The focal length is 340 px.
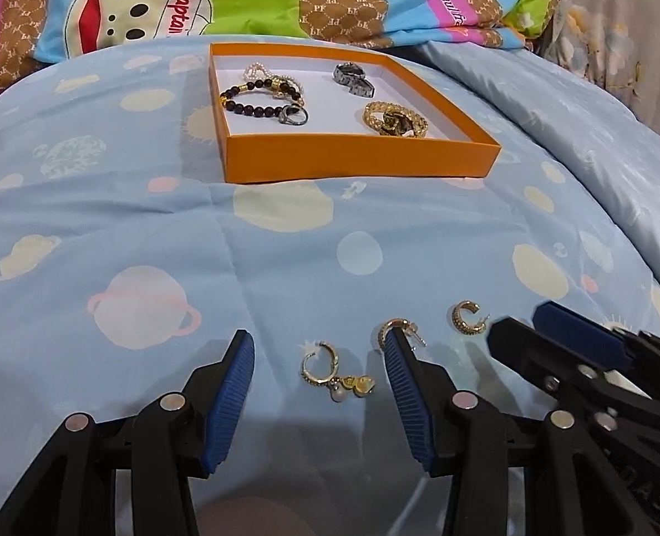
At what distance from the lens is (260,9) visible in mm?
382

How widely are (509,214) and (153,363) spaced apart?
241mm

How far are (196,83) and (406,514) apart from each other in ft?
1.13

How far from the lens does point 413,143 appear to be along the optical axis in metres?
0.20

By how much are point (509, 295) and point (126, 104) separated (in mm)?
315

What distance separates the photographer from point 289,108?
24.9 cm

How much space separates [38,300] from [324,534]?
0.15 metres

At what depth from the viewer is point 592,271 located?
0.688ft

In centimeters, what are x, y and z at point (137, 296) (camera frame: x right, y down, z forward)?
(-8.3, 1.3, 13.1)

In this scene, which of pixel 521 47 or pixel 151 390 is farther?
pixel 521 47

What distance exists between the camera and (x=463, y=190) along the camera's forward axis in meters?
0.23

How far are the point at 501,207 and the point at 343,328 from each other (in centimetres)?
16.4

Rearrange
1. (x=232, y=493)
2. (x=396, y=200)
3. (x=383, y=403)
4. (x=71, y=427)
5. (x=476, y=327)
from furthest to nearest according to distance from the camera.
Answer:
(x=396, y=200) → (x=476, y=327) → (x=383, y=403) → (x=232, y=493) → (x=71, y=427)

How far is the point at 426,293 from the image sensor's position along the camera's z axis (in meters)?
0.17

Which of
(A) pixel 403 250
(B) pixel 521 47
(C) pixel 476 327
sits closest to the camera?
(C) pixel 476 327

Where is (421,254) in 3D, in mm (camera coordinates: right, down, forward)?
(50, -7, 181)

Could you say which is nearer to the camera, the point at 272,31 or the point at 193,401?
the point at 193,401

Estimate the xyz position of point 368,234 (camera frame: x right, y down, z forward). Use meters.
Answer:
(0.021, -0.018, 0.182)

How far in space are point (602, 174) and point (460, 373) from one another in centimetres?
32.6

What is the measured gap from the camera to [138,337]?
0.12 m

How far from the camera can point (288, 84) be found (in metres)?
0.27

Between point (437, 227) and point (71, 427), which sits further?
point (437, 227)

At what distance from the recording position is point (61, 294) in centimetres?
12.0
